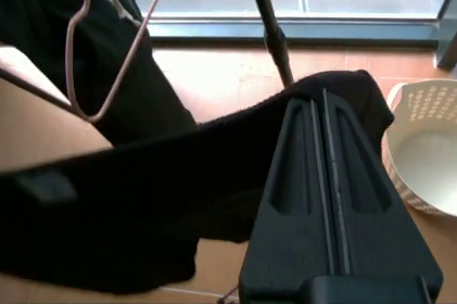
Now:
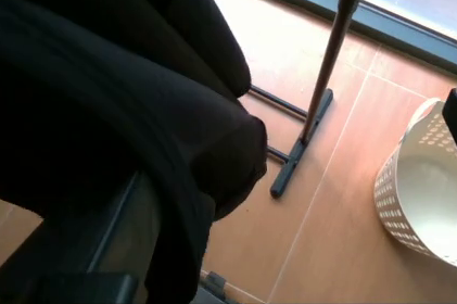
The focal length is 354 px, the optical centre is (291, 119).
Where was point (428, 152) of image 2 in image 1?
[422, 125]
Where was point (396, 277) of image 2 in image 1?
[438, 245]
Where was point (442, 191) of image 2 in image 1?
[448, 155]
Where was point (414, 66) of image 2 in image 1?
[382, 56]
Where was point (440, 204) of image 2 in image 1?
[450, 167]
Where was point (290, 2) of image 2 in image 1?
[256, 44]
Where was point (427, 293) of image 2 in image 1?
out of view
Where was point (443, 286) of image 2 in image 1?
out of view
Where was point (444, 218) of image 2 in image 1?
out of view
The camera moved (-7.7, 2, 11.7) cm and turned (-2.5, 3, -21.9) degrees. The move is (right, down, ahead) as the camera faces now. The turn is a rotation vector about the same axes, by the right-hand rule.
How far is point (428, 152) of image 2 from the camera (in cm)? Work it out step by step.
Same point in image 1: (422, 125)
Lens distortion: small
With the camera's turn undone = (422, 125) rotated by (2.5, -3, 21.9) degrees = (393, 154)
Disparity in x = 393 - 428 = -35 px
Pixels from centre = 393 - 291 = 102 px
Depth = (focal length × move right - pixels from centre × move ahead) / disparity = (354 × (-7.7) - 102 × 11.7) / (-35) = (-2725.8 - 1193.4) / (-35) = -3919.2 / (-35) = 112.0 cm
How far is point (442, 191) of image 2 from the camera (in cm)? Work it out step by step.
Same point in image 1: (448, 155)
Lens distortion: small
With the camera's turn undone = (448, 155) rotated by (2.5, -3, 21.9) degrees = (405, 190)
Disparity in x = 405 - 442 = -37 px
Pixels from centre = 405 - 291 = 114 px
Depth = (focal length × move right - pixels from centre × move ahead) / disparity = (354 × (-7.7) - 114 × 11.7) / (-37) = (-2725.8 - 1333.8) / (-37) = -4059.6 / (-37) = 109.7 cm
